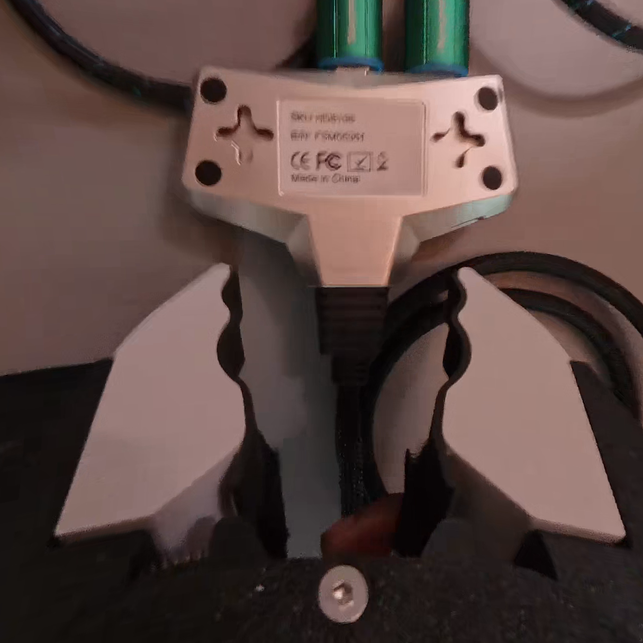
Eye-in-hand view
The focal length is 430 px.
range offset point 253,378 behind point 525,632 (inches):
4.1
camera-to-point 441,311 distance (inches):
5.8
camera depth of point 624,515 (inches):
2.4
